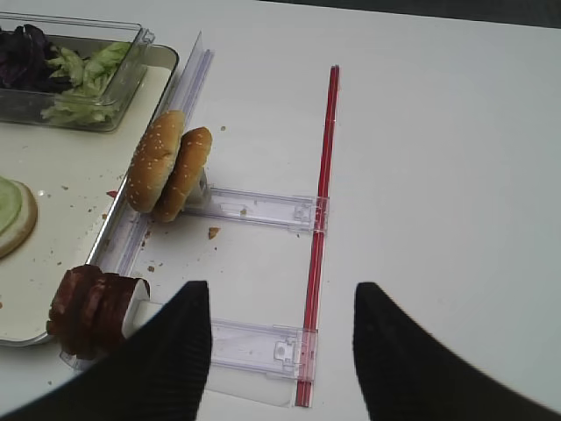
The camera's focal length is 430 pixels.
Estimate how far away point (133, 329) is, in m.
0.297
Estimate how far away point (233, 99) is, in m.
0.508
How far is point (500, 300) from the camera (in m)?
0.366
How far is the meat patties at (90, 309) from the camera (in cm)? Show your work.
Real span ≈ 4.7 cm
Edges: (56, 293), (122, 324)
Span in the image = √((122 − 56)² + (324 − 293)²) = 73 px
Distance = focal length × real span / span in the image = 430 × 4.7 / 73 = 27.7 cm
